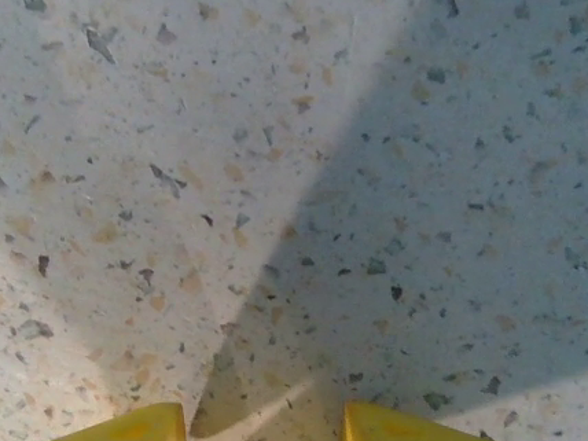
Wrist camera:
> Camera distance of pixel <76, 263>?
8.8 centimetres
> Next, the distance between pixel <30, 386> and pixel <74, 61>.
5.7 centimetres
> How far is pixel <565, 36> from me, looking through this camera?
8.5 centimetres
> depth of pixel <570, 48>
8.6 centimetres
